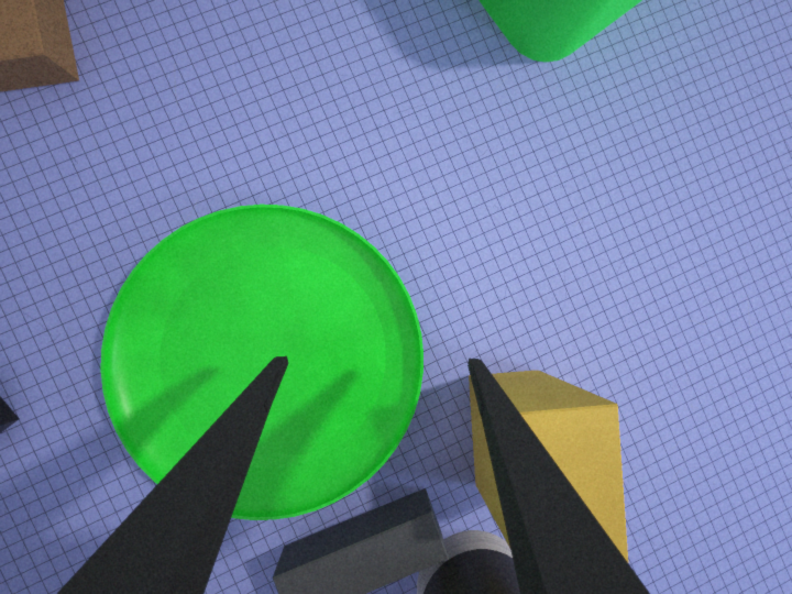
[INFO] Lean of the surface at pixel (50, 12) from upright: 0°
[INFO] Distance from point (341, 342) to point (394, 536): 0.107 m
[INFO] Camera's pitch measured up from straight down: 4°
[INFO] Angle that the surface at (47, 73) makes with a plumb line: 0°
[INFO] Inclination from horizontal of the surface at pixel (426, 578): 90°
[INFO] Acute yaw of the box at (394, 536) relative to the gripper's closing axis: 21°
